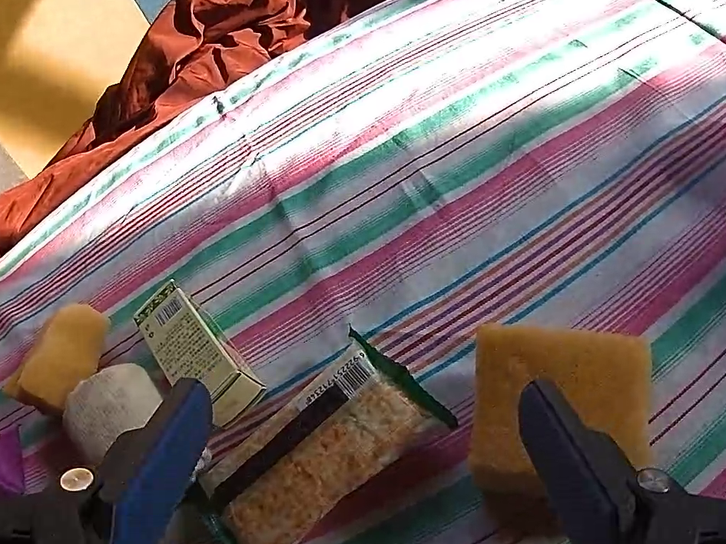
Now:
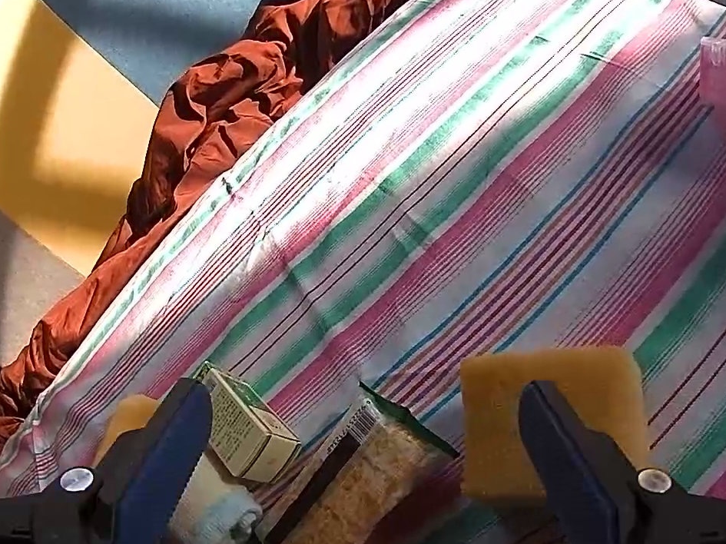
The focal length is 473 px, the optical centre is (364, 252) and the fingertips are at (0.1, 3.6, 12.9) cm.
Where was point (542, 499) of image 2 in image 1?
[540, 489]
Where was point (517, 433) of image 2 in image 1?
[517, 424]
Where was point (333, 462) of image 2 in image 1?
[311, 414]
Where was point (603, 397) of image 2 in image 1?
[620, 381]
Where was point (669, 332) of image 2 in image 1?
[675, 340]
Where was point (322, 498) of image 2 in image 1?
[293, 452]
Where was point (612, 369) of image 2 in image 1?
[630, 357]
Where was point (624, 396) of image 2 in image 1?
[638, 385]
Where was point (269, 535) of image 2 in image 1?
[219, 487]
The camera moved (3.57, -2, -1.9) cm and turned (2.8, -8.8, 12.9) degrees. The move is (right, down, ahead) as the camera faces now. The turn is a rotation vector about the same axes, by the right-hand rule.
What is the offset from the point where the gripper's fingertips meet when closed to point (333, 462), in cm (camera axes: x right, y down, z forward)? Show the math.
Match in image 1: (311, 414)
Lens distortion: noticeable, but triangulation still works here
With the camera's turn undone = (311, 414) rotated by (-2.8, 8.8, -12.9) degrees = (424, 440)
Shift in x = 424 − 333 = 91 px
Pixels from centre = 424 − 364 = 60 px
Depth = (focal length × move right − pixels from centre × move ahead) ÷ shift = (473 × 3.57 − 60 × (-1.9)) ÷ 91 = (1688.61 − (-114)) ÷ 91 = 1802.61 ÷ 91 = 19.8 cm
Right of the camera ≈ -1.4 cm
Down from the camera ≈ 9.4 cm
Offset = (right, down, depth) − fingertips = (-1.4, 9.4, 19.8) − (0.1, 3.6, 12.9) = (-1.5, 5.8, 6.9) cm
Between the fingers? no
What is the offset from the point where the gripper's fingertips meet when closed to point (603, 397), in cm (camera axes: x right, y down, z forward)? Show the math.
Match in image 1: (620, 381)
Lens distortion: too large to triangulate
Estimated depth ≈ 13.4 cm
Right of the camera ≈ 7.8 cm
Down from the camera ≈ 4.7 cm
Offset = (right, down, depth) − fingertips = (7.8, 4.7, 13.4) − (0.1, 3.6, 12.9) = (7.7, 1.1, 0.5) cm
Between the fingers? no
